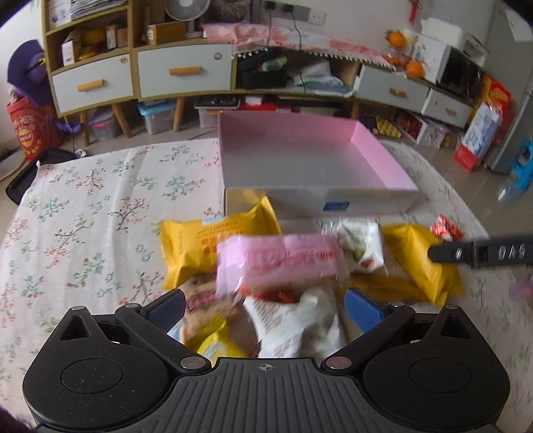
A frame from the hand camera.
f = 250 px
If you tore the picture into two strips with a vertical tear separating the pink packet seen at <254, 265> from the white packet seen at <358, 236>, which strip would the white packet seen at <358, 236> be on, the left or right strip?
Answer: right
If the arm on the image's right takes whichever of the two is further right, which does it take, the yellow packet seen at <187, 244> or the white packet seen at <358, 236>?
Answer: the white packet
